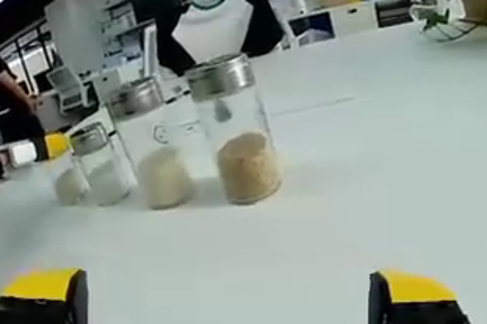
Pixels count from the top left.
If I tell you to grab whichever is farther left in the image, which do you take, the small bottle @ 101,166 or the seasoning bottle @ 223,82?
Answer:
the small bottle
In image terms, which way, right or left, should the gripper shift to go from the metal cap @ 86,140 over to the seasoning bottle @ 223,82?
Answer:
right
